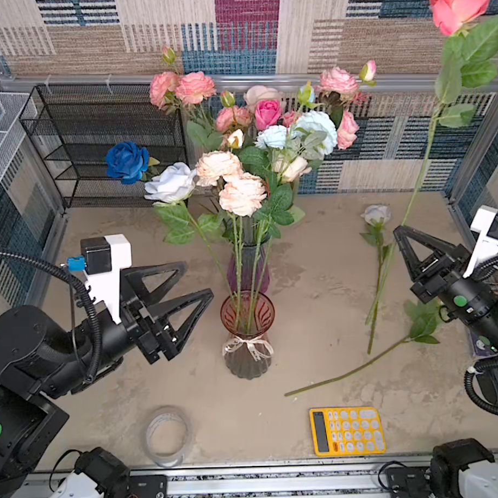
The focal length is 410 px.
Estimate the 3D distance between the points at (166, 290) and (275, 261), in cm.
58.1
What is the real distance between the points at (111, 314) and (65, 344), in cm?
5.5
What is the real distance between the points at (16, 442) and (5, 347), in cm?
9.7
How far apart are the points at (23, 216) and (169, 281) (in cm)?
72.3
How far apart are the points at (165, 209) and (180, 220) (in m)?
0.030
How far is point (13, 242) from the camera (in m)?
1.022
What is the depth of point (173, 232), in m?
0.689
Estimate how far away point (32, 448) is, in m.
0.407
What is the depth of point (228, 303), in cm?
76.7
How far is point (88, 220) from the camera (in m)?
1.184
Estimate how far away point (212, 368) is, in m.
0.898
